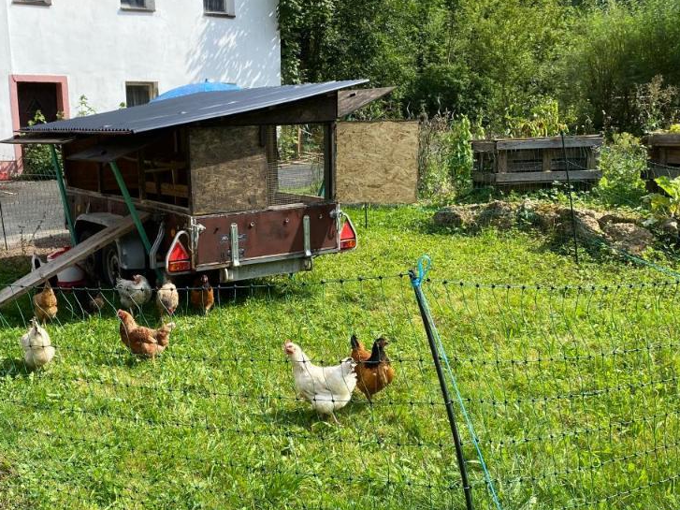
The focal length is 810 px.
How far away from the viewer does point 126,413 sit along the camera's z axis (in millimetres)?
5203

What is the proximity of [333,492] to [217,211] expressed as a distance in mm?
4198

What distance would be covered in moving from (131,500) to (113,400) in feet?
4.61

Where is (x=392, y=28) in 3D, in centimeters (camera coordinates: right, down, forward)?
(153, -685, 2543)

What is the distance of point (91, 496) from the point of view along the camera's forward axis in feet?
13.7

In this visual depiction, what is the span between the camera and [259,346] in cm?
656

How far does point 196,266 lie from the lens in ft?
25.2

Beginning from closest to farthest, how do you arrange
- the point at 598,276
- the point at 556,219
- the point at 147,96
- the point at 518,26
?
1. the point at 598,276
2. the point at 556,219
3. the point at 147,96
4. the point at 518,26

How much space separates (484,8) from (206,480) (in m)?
25.4

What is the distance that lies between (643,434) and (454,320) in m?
2.49

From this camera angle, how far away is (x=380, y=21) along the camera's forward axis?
2518cm

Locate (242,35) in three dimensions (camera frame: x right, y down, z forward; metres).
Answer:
(-2.69, -6.00, 22.45)

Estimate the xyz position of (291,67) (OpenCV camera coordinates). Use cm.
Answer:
(-143, -534, 2357)

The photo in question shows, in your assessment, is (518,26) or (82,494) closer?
(82,494)

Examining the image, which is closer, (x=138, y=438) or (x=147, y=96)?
(x=138, y=438)

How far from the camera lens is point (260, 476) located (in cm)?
442

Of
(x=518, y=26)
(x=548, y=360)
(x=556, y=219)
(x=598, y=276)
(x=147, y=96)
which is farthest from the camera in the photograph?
(x=518, y=26)

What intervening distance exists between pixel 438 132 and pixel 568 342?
10.2 meters

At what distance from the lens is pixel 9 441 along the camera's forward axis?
4.73 meters

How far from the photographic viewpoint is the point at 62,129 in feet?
29.1

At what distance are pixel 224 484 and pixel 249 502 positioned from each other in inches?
10.3

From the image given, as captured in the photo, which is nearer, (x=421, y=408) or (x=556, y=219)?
(x=421, y=408)

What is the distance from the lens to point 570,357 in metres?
5.86
